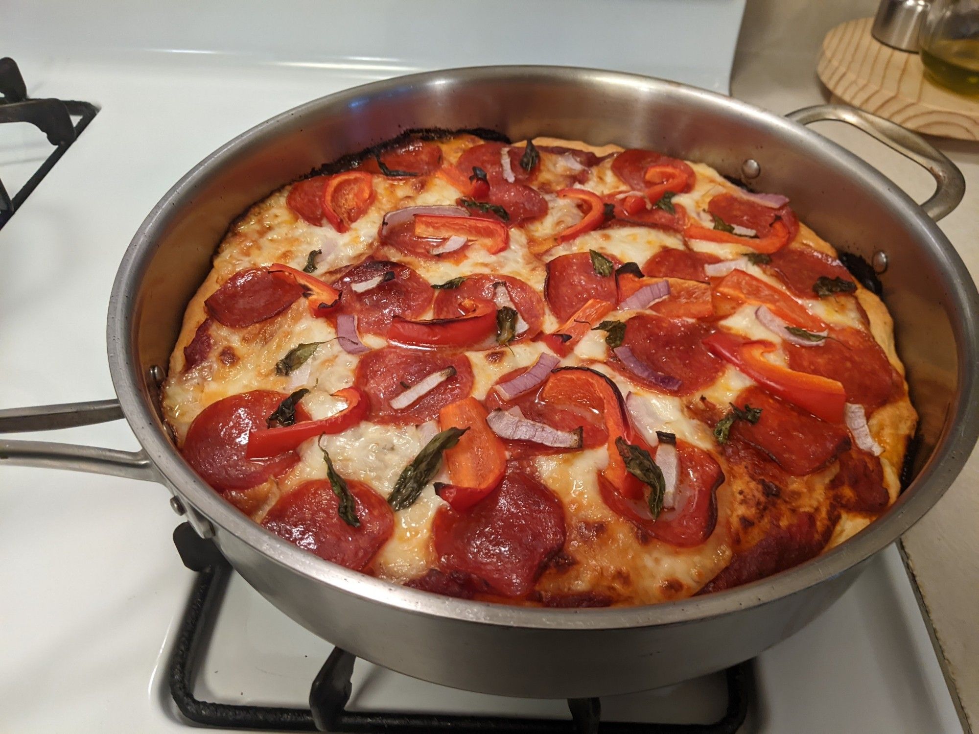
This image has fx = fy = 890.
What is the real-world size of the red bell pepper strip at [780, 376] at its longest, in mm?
61 millimetres
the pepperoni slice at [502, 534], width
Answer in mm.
47 millimetres
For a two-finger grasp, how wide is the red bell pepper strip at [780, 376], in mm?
12 millimetres
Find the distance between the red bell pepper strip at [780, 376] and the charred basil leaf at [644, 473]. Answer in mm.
85 millimetres
